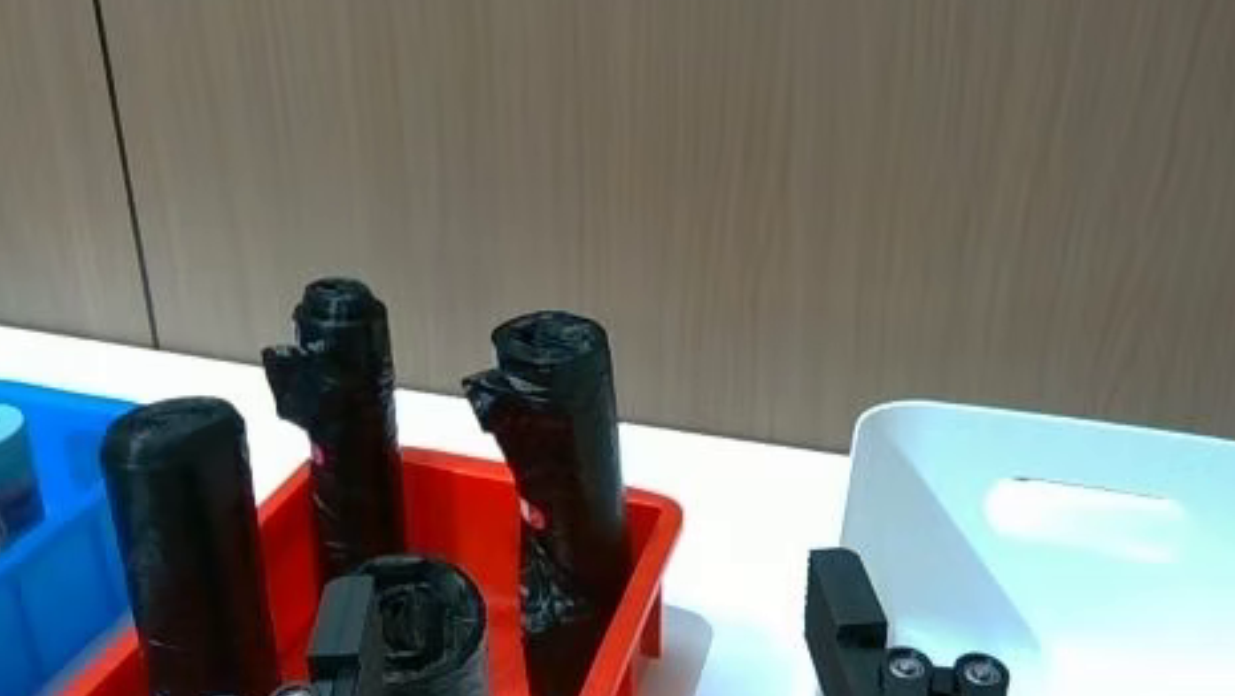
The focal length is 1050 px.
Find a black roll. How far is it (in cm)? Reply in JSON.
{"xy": [176, 458], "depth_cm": 32.6}
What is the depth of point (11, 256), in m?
0.767
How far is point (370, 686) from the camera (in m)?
0.149
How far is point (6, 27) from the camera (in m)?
0.693
